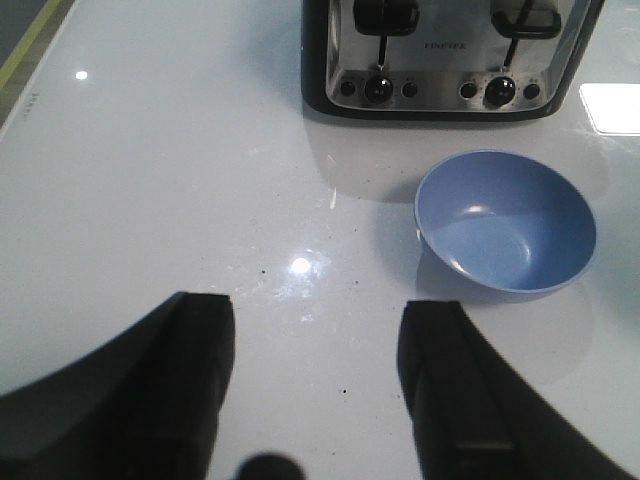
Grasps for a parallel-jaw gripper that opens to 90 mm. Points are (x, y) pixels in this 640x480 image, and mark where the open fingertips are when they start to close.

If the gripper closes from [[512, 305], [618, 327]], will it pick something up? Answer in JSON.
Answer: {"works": false, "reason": "finger_hits_object"}

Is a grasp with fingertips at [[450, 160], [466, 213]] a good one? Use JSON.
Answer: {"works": true}

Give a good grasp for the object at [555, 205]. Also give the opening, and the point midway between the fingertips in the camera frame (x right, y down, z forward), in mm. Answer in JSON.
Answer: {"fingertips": [[516, 250], [615, 273]], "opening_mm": 71, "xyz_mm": [187, 34, 378]}

